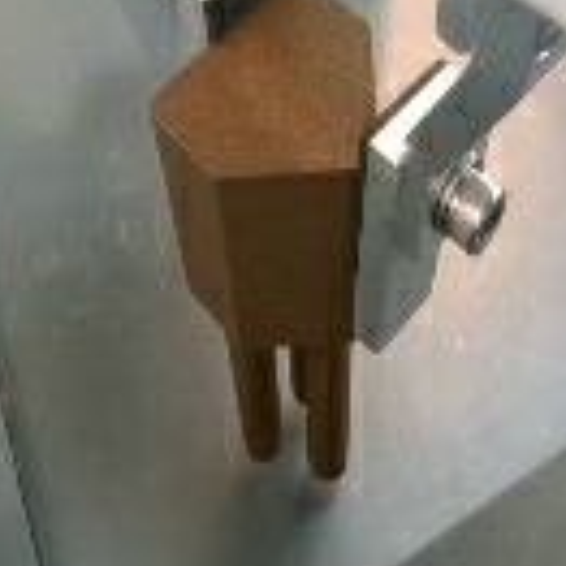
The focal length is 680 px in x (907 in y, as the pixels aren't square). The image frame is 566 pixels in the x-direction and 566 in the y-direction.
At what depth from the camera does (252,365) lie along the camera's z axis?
15.6 centimetres

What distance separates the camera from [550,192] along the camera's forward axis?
26.2 centimetres

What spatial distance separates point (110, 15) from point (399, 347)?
18.1 centimetres

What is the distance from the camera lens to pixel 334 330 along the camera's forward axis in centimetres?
13.6

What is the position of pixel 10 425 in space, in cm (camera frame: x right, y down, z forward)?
(-8.8, 3.5, 21.6)

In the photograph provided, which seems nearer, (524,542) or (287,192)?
(287,192)

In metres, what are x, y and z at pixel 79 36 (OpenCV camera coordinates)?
(-0.090, -0.082, 0.306)

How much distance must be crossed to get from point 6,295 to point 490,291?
0.565 feet

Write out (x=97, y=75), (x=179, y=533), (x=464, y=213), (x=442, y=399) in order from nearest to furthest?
(x=464, y=213), (x=179, y=533), (x=442, y=399), (x=97, y=75)

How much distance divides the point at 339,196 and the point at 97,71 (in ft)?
0.687

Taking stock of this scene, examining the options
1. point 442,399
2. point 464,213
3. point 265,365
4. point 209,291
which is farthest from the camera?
point 442,399

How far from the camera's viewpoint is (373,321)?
13.0 centimetres

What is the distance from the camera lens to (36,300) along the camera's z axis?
23.9 centimetres

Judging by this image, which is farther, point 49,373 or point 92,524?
point 49,373

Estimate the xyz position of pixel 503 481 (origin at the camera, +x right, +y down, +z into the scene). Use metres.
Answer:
(0.068, 0.046, 0.206)

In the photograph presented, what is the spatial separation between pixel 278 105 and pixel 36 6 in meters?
0.236

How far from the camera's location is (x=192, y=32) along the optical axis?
5.28 inches

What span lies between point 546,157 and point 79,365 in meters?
0.188

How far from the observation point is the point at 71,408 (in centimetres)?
21.8

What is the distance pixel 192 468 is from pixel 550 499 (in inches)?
4.17

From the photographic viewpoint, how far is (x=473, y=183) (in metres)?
0.113

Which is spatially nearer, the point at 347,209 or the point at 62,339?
the point at 347,209

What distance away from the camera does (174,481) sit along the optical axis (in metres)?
0.206
